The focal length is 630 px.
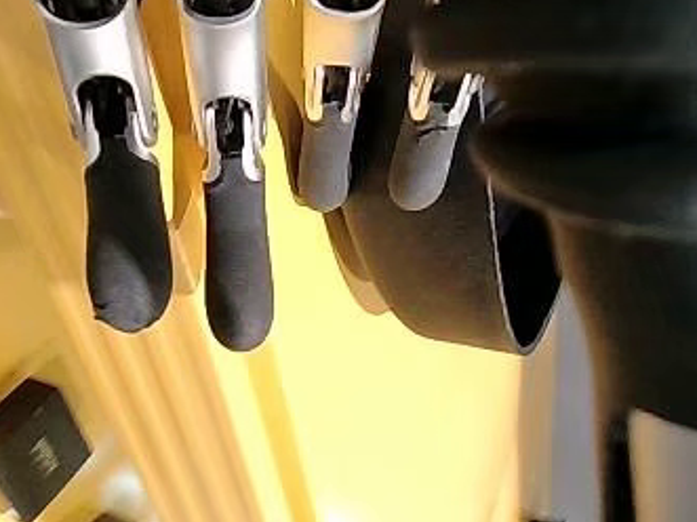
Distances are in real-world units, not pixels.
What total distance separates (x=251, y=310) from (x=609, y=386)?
7.6 cm

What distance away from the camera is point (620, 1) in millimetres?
53

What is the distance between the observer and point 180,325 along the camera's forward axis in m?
0.163

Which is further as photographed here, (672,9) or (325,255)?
(325,255)

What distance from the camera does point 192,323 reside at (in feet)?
0.531

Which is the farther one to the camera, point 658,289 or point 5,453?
point 5,453

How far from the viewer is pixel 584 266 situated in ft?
0.229

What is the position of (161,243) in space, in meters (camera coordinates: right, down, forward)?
(-0.037, -0.003, 0.123)

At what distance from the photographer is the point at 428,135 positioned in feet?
0.480

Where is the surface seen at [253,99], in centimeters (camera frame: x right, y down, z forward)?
(-1.8, -3.0, 11.7)

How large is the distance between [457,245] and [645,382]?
108 mm

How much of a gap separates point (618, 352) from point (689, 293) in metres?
0.011

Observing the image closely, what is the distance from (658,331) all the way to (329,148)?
10.0 centimetres

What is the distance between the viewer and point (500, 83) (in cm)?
6.6

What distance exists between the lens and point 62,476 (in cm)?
68.4

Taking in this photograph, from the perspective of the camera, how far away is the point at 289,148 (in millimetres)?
179

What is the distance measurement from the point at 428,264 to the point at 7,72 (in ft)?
0.398

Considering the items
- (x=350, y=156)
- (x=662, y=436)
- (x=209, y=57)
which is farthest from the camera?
(x=350, y=156)

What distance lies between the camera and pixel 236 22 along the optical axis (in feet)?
0.353

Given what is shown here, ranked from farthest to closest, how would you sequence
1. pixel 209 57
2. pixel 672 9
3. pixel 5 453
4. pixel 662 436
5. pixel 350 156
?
pixel 5 453 > pixel 350 156 > pixel 209 57 > pixel 662 436 > pixel 672 9

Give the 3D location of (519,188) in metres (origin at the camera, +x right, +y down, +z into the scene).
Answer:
(0.018, -0.008, 0.069)

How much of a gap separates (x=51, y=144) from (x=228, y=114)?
6.2 cm
